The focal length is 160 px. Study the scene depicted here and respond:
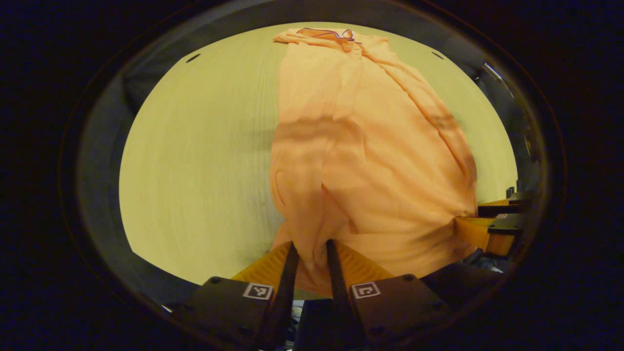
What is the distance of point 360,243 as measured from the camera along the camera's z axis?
0.13 meters

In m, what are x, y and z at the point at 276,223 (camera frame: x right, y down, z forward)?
(-0.035, 0.047, 0.141)

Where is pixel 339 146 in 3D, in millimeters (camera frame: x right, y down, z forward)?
(26, -36, 145)

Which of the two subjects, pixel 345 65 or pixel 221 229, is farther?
pixel 345 65

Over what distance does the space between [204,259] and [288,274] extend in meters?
0.14

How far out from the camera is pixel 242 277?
7.2cm

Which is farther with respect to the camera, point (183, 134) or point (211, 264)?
point (183, 134)

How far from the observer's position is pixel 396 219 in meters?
0.14

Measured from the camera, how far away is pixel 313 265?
0.12m

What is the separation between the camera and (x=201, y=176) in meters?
0.15

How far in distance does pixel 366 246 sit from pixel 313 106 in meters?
0.17

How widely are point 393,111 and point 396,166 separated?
0.268ft

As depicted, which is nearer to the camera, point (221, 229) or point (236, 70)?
point (221, 229)

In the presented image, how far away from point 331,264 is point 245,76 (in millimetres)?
293

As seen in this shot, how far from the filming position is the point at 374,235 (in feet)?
0.45

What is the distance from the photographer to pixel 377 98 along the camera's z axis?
0.522 ft

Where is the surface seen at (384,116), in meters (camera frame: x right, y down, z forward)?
(0.083, -0.082, 0.152)

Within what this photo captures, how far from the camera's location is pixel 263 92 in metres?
0.17

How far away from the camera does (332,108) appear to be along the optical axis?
0.496ft

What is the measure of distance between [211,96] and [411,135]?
11.41 inches

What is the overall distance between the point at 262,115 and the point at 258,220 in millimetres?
130
